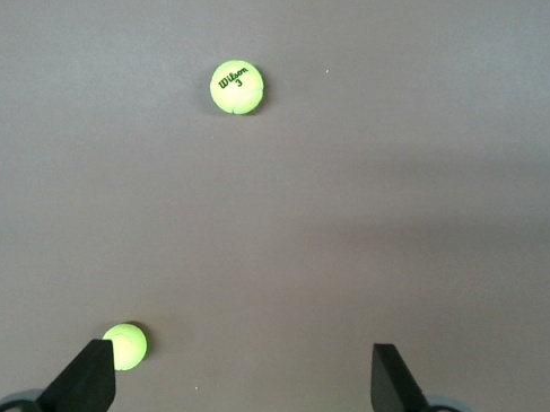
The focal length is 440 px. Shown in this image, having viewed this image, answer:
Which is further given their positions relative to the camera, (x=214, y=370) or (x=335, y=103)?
(x=214, y=370)

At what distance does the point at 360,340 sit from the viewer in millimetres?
679

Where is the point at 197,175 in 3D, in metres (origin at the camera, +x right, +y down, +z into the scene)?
(-0.113, -0.044, 0.632)

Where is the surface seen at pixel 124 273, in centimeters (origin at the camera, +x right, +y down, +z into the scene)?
(-23.0, 10.4, 66.8)

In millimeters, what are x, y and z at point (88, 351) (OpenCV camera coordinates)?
(-59, 46, 138)

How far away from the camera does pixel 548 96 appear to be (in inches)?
23.33

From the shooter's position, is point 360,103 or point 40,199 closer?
point 360,103

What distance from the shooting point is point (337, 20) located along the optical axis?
0.58m

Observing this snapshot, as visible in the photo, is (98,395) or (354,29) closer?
(98,395)

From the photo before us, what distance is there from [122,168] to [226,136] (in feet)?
0.53

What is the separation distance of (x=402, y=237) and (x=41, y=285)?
558mm

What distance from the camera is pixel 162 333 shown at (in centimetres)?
68.9

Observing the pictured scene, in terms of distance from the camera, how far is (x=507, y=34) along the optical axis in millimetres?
577

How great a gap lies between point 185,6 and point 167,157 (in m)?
0.21

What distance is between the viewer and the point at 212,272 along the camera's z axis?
0.66 metres

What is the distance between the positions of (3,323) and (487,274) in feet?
2.48

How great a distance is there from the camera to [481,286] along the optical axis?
0.65 m

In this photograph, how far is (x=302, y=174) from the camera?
62.7 centimetres

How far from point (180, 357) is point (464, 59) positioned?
0.61m

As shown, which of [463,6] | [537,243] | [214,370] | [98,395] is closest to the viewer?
[98,395]

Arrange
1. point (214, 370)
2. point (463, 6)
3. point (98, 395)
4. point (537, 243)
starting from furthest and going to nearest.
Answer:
point (214, 370) → point (537, 243) → point (463, 6) → point (98, 395)

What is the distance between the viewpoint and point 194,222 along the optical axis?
0.65 m

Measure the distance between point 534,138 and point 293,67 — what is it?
1.146 ft
